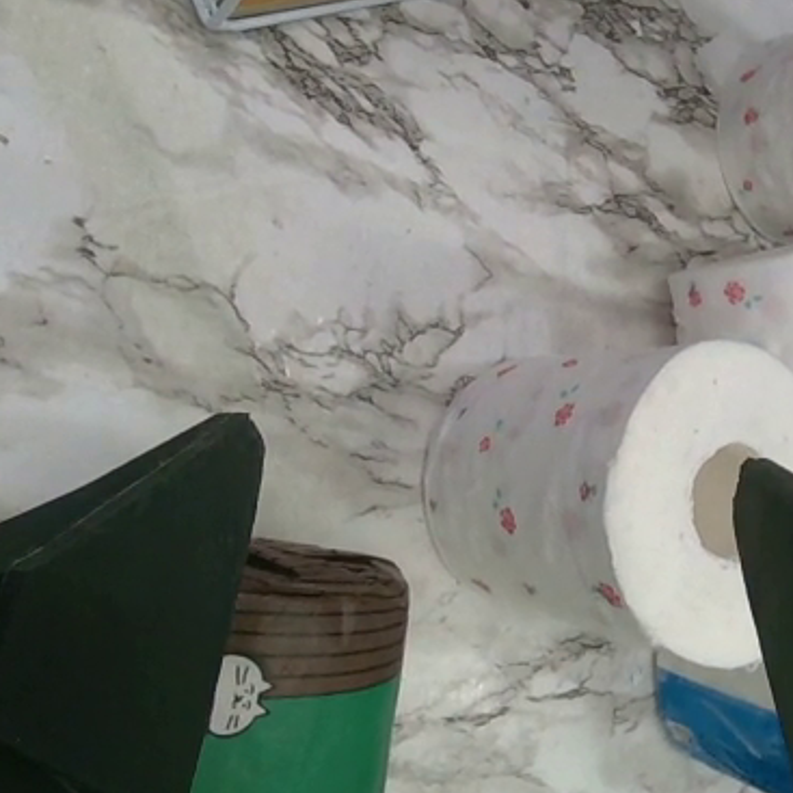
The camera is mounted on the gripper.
1. If the roll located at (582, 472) were pushed directly toward the centre of the photo, which way would it move in the image, left or right?
left
2. Where would you grab the roll, its left or right side, to pull it out toward the nearest side edge of the image?
right
